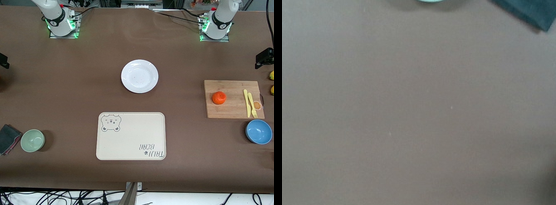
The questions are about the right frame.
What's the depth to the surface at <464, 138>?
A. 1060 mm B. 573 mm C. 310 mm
B
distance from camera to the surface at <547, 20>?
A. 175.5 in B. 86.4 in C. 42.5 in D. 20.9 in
D
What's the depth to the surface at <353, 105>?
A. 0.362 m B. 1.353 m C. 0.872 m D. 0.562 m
D
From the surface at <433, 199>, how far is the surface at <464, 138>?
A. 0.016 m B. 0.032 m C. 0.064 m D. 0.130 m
D
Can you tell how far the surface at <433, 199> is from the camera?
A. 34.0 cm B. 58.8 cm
B
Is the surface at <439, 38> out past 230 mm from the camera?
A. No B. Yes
B
